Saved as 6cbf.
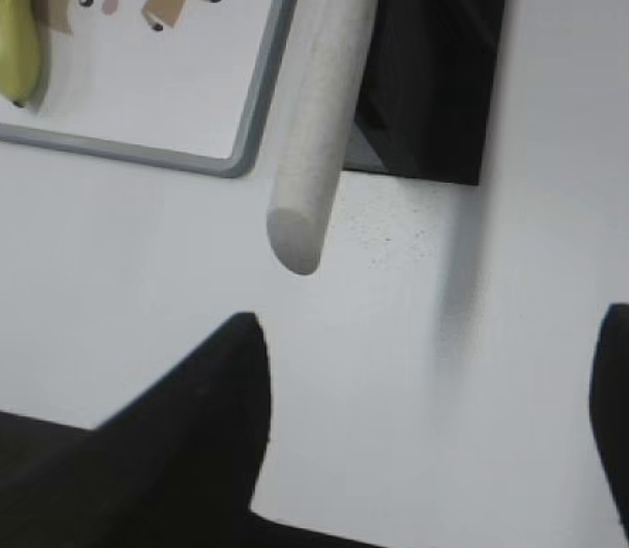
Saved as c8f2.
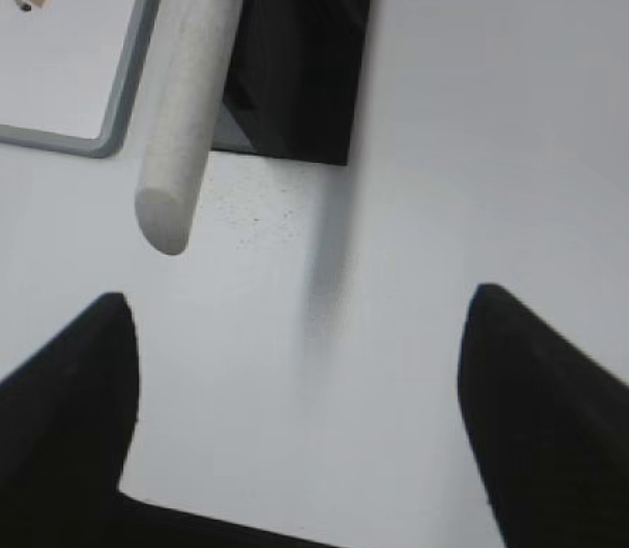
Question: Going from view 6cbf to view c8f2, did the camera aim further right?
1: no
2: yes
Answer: 2: yes

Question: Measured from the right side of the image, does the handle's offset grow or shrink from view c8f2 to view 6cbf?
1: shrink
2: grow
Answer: 1: shrink

